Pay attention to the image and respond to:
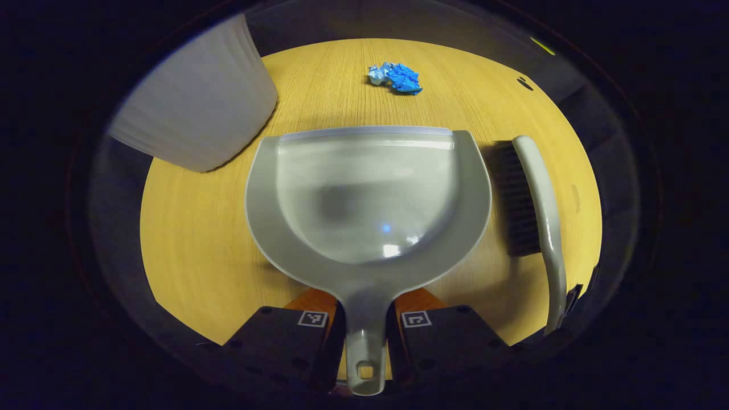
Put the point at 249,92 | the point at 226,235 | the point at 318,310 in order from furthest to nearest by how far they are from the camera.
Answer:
the point at 226,235 > the point at 249,92 > the point at 318,310

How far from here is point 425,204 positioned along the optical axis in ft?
0.504

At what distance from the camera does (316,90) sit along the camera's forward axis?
0.199 metres

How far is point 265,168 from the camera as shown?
0.148 m

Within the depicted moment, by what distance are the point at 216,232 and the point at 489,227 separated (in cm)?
30.8

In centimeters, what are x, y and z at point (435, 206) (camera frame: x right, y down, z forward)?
(6.3, -0.2, 15.3)

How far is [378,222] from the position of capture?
15.3cm

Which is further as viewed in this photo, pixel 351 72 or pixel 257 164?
pixel 351 72

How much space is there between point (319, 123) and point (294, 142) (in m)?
0.048

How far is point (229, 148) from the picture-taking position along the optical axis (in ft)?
0.524

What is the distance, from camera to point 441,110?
0.182 metres

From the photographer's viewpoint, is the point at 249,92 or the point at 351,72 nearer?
the point at 249,92

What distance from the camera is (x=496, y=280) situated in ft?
0.466

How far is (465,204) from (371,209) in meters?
0.082

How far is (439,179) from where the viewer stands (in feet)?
0.512

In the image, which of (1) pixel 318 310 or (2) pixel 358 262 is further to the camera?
(2) pixel 358 262

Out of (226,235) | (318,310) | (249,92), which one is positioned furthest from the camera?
(226,235)

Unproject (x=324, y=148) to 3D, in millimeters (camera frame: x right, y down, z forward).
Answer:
(-37, -65, 160)

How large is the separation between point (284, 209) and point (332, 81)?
0.221 m

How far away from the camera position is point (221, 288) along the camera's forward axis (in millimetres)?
154

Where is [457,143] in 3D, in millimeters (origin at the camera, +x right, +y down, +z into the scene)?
(93, -74, 154)

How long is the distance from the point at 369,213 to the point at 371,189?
2.4cm

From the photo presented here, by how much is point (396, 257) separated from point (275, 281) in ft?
0.397
